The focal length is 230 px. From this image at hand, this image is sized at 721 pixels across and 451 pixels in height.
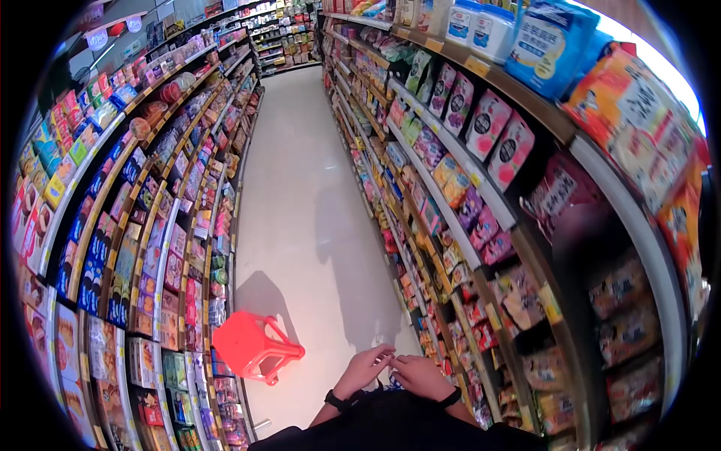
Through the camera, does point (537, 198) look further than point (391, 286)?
No

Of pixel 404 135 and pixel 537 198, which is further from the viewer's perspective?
pixel 404 135

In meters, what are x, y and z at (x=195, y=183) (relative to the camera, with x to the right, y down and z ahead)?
(-1.297, -0.329, 1.381)

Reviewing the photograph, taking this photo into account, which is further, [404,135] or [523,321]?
[404,135]

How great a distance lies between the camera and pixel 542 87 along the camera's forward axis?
0.283 meters

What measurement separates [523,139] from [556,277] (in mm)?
369

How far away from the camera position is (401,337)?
1441mm

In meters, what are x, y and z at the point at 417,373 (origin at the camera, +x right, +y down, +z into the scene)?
(0.109, 0.311, 0.408)

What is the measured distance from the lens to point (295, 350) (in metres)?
1.360

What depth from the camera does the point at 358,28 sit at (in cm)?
132.8

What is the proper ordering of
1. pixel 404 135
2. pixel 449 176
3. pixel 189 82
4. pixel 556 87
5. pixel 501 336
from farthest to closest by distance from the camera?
pixel 189 82
pixel 404 135
pixel 449 176
pixel 501 336
pixel 556 87

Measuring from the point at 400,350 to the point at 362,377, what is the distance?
107.8cm

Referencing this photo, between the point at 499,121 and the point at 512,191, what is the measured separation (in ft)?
0.614

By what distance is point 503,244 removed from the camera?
1.878 feet

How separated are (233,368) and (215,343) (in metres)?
0.186

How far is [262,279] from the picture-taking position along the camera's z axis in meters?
1.744

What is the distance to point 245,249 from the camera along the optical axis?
6.378ft

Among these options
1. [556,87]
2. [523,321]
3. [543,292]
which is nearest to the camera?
[556,87]

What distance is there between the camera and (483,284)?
0.646 meters

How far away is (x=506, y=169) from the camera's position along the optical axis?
48.1cm

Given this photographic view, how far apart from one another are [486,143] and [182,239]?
5.304ft

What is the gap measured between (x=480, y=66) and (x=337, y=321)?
1609 millimetres

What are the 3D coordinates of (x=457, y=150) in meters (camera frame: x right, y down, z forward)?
(0.275, -0.229, 0.631)
